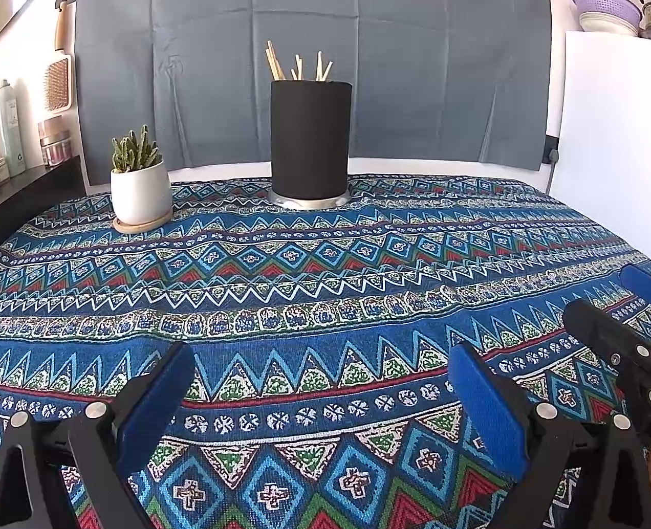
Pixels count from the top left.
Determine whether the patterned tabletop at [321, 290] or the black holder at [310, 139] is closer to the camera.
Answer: The patterned tabletop
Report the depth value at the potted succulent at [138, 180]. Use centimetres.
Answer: Around 30.0 centimetres
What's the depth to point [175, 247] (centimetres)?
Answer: Around 30.1 centimetres
